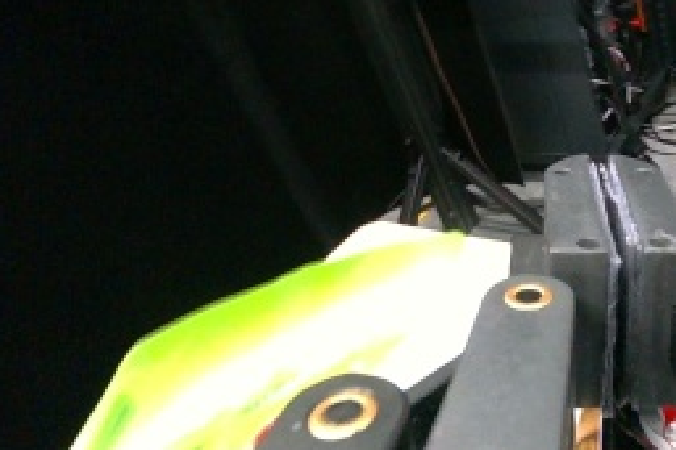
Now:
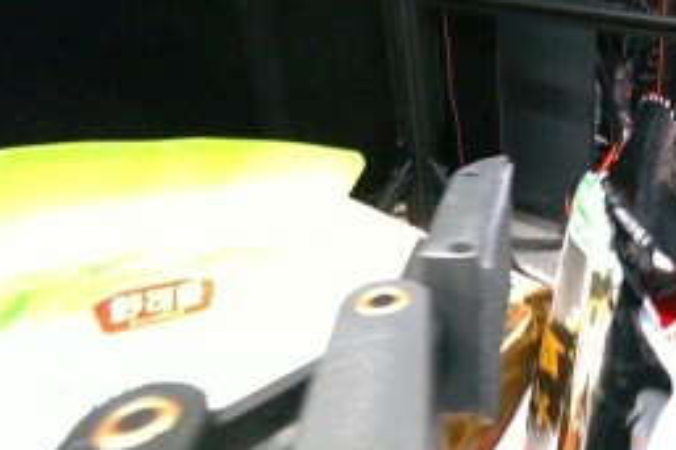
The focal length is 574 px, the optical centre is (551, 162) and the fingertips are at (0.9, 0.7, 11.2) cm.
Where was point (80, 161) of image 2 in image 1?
[216, 325]
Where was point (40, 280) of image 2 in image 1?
[204, 433]
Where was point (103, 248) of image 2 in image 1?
[249, 388]
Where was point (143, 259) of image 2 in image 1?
[287, 384]
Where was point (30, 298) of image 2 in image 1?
out of view
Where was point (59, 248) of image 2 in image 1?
[213, 402]
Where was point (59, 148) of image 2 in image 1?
[194, 319]
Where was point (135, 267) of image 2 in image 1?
[281, 394]
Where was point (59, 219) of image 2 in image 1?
[207, 378]
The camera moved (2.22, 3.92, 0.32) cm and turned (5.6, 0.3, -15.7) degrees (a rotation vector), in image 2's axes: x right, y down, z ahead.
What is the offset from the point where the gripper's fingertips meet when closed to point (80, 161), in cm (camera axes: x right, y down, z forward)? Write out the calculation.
In image 1: (216, 325)
Lens distortion: small
With the camera's turn undone = (216, 325) rotated by (-5.6, -0.3, 15.7) degrees = (163, 286)
Parallax in y = 286 − 161 = 125 px
Pixels from centre = 286 − 162 = 124 px
Depth = (focal length × move down − pixels from centre × move ahead) / parallax = (574 × 3.92 − 124 × 0.32) / 125 = (2250.08 − 39.68) / 125 = 2210.4 / 125 = 17.7 cm
Right of the camera ≈ -14.7 cm
Down from the camera ≈ 0.0 cm
From the fingertips = (right, down, depth) − fingertips = (-14.7, 0.0, 17.7) − (0.9, 0.7, 11.2) = (-15.6, -0.7, 6.5) cm
Between the fingers? no
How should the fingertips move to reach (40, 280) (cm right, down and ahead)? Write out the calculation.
In image 1: (204, 433)
Lens distortion: small
With the camera's turn undone = (204, 433) rotated by (-5.6, -0.3, 15.7) degrees = (113, 393)
Parallax in y = 393 − 280 = 113 px
Pixels from centre = 393 − 162 = 231 px
Depth = (focal length × move down − pixels from centre × move ahead) / parallax = (574 × 3.92 − 231 × 0.32) / 113 = (2250.08 − 73.92) / 113 = 2176.16 / 113 = 19.3 cm
Right of the camera = (x − centre x) × depth / focal length = (40 − 551) × 19.3 / 574 = -17.2 cm
Down from the camera = (y − centre y) × depth / focal length = (280 − 162) × 19.3 / 574 = 4.0 cm
From the fingertips = (right, down, depth) − fingertips = (-17.2, 4.0, 19.3) − (0.9, 0.7, 11.2) = (-18.1, 3.3, 8.1) cm
Between the fingers? no
